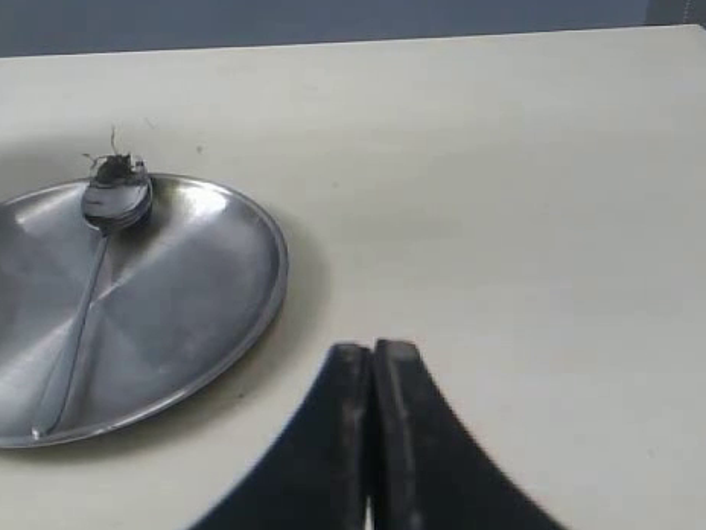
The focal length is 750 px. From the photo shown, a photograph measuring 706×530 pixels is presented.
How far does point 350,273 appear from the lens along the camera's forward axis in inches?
16.48

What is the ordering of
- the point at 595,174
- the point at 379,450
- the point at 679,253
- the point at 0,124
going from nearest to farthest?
the point at 379,450
the point at 679,253
the point at 595,174
the point at 0,124

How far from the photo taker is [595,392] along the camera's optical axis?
13.75 inches

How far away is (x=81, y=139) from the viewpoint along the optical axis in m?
0.542

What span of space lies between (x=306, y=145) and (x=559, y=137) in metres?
0.179

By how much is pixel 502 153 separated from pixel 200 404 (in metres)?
0.272

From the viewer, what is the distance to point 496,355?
369 millimetres

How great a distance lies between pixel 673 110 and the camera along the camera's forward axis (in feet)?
1.791

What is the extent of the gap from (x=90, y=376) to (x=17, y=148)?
0.811 feet

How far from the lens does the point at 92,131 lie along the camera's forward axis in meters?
0.551

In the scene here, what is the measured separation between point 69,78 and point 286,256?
1.086 ft

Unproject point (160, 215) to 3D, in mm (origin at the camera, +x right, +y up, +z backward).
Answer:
(-114, 30, -448)

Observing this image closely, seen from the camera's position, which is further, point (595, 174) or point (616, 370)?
point (595, 174)

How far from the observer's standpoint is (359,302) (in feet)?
1.313

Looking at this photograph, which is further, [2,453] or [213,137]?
[213,137]

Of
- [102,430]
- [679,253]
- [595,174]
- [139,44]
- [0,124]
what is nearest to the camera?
[102,430]

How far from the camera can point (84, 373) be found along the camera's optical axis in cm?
36.4

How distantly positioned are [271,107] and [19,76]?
224 mm

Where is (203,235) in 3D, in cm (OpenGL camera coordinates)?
(-8.7, 1.7, -43.9)

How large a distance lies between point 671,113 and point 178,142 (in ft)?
1.183

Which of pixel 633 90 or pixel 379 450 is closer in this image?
pixel 379 450

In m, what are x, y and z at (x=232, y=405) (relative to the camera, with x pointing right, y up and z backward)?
(-0.055, -0.063, -0.352)

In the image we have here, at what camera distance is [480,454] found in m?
0.087
